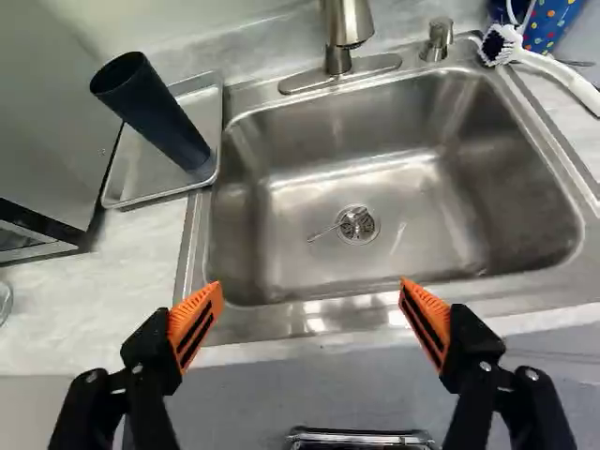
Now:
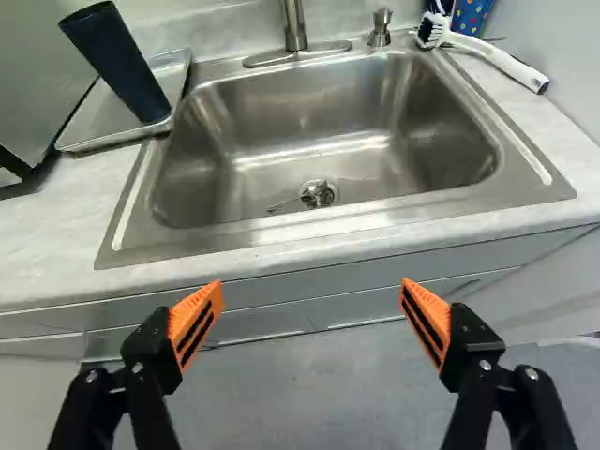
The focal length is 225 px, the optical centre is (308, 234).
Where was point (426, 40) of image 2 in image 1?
[492, 58]
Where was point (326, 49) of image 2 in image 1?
[372, 67]
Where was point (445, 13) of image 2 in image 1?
[517, 23]
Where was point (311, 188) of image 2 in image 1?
[350, 215]
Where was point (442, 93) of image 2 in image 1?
[511, 129]
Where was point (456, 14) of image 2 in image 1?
[530, 26]
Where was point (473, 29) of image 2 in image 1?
[550, 43]
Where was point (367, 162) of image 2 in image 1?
[413, 183]
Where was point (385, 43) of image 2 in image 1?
[441, 58]
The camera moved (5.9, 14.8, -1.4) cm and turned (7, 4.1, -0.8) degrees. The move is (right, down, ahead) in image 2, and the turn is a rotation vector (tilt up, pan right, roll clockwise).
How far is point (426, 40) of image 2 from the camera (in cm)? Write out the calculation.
Same point in image 1: (492, 58)
Lens distortion: too large to triangulate
Depth by eye ~ 46.6 cm
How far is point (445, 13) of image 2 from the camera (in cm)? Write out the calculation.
Same point in image 1: (517, 23)
Lens distortion: too large to triangulate
Depth by eye ~ 46.8 cm
